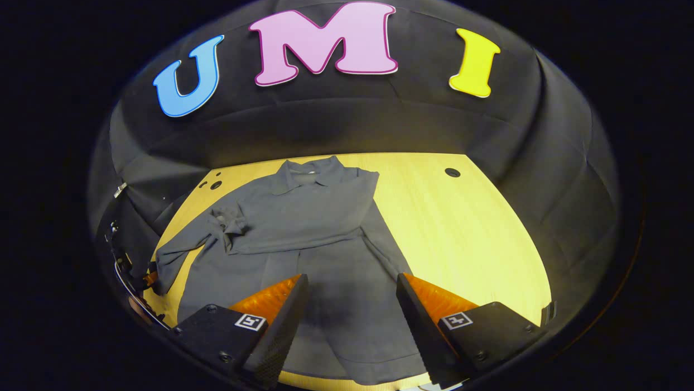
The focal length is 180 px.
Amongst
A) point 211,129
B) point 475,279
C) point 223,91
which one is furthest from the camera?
point 211,129

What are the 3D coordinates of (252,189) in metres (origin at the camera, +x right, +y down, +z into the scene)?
(-0.301, -0.026, 0.514)

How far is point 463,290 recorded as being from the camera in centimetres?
23.2

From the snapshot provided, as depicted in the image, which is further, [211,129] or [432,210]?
[211,129]

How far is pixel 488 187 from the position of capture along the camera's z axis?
1.456 feet

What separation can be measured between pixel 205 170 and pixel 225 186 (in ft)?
0.816

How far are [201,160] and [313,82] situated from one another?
60.9cm

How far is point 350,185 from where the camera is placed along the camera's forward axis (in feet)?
1.559

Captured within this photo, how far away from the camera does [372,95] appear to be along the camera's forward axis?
41.9cm

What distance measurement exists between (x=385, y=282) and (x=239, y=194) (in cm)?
49.8

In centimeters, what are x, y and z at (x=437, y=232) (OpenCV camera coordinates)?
(19.8, 9.0, 34.8)

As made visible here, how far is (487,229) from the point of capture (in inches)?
12.93

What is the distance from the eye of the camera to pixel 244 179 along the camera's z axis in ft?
1.907

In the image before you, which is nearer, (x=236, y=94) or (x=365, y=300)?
(x=365, y=300)

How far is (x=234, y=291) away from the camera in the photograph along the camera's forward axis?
0.255 m

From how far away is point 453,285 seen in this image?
0.246m

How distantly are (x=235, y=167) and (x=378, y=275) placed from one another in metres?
0.725

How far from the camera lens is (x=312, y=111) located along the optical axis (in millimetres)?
461

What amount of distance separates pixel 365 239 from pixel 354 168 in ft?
0.905

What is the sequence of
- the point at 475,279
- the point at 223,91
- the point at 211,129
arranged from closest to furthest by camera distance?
1. the point at 475,279
2. the point at 223,91
3. the point at 211,129

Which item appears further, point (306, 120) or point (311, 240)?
point (306, 120)

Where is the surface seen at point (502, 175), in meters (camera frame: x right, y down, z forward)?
(0.689, -0.113, 0.568)

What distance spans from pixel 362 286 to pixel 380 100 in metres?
0.511
